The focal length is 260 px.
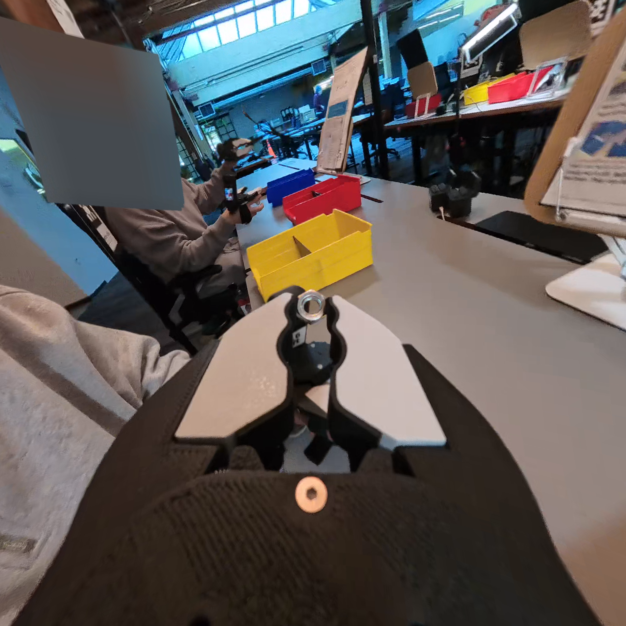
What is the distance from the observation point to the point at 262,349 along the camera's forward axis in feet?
0.302

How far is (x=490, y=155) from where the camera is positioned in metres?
2.312

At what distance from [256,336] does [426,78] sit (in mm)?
3079

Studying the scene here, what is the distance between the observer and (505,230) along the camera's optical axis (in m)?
0.600

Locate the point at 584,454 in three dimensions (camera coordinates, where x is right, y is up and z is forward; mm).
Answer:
(270, -140, 261)

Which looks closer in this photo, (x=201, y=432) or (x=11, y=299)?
(x=201, y=432)

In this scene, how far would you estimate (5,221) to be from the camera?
2884mm

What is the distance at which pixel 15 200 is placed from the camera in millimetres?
3081

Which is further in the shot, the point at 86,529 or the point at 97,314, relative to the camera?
the point at 97,314

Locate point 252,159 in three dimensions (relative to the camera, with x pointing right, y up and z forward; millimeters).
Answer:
(-934, 2382, 4079)

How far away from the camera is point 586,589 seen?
200 mm

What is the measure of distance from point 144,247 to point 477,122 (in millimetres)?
2343

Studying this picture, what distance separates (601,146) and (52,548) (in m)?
0.678

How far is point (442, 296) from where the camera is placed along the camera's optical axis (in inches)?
19.57

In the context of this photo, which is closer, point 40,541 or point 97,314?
point 40,541

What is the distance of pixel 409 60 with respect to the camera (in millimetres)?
2274

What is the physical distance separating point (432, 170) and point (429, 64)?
144.4cm

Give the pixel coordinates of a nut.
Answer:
(310, 307)
